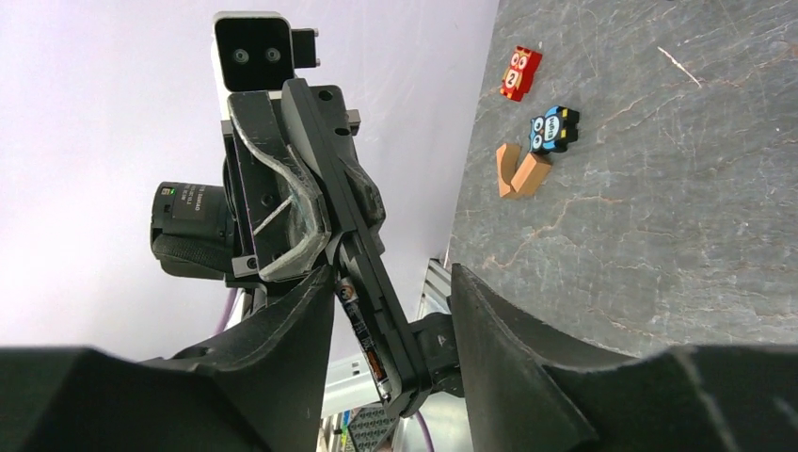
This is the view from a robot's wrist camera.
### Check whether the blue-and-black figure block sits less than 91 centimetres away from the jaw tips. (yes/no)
Yes

